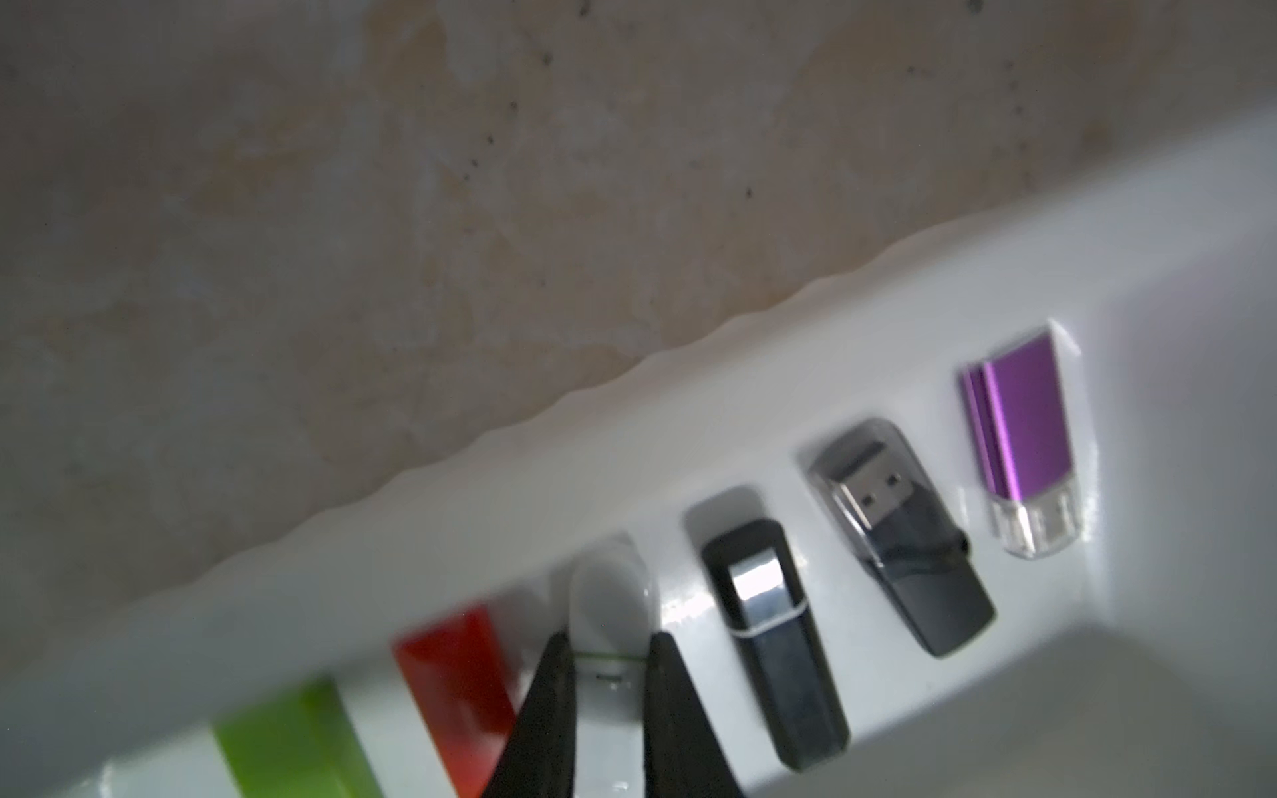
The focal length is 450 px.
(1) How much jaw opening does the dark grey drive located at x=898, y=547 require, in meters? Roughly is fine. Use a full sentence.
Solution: The dark grey drive located at x=898, y=547 is approximately 0.02 meters in width.
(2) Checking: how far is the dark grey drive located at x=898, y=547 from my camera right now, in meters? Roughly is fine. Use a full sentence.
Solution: The dark grey drive located at x=898, y=547 sits 0.09 meters from the camera.
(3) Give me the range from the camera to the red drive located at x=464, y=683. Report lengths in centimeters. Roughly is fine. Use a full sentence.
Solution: The range from the camera to the red drive located at x=464, y=683 is 9 centimeters.
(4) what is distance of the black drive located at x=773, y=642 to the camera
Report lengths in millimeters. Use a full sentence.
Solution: The distance from the camera to the black drive located at x=773, y=642 is 90 millimeters.
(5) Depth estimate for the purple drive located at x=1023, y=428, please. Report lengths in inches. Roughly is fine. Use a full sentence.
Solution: Looking through the camera, the purple drive located at x=1023, y=428 is about 4 inches away.
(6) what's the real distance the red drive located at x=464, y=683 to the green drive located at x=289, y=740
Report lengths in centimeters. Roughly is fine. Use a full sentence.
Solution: A straight line from the red drive located at x=464, y=683 to the green drive located at x=289, y=740 would be 3 centimeters long.
